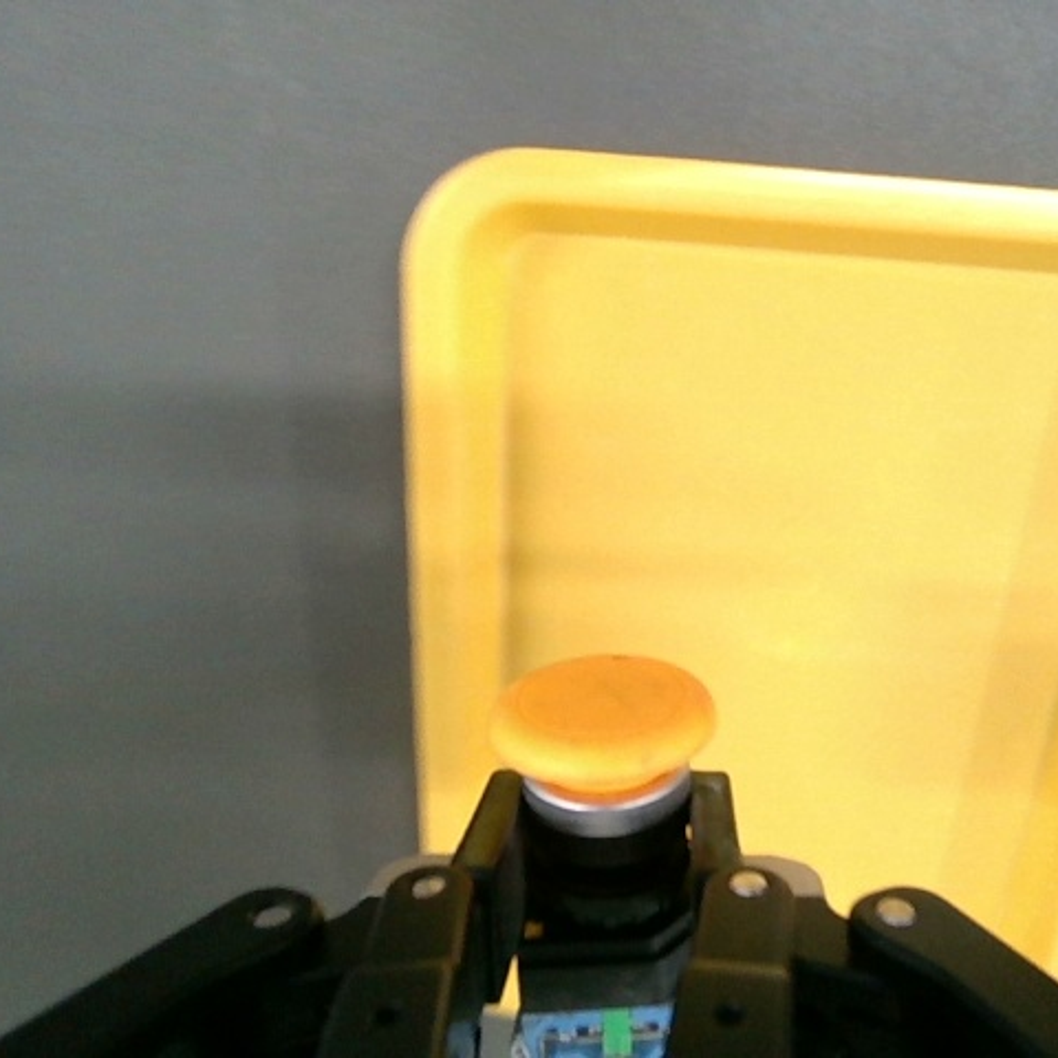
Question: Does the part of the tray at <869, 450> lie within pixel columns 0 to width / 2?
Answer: no

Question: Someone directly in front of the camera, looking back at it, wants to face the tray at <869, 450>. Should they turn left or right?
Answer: left

